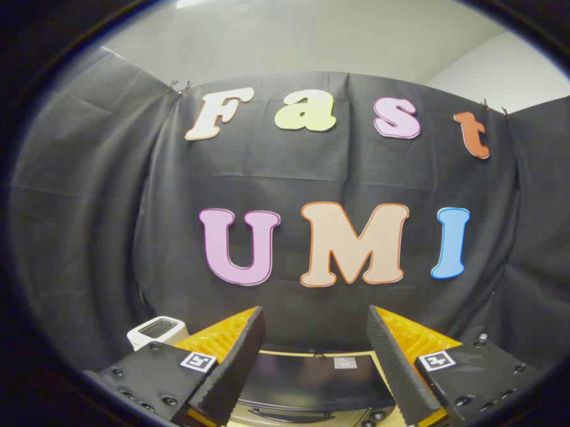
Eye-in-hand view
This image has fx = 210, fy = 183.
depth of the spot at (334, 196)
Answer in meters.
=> About 0.682 m
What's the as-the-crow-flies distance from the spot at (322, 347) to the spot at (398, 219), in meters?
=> About 0.627 m
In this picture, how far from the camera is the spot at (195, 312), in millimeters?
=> About 726 mm
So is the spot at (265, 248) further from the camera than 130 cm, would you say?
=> No
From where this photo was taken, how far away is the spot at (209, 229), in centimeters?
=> About 73.9 cm
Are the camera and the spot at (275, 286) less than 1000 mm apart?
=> Yes
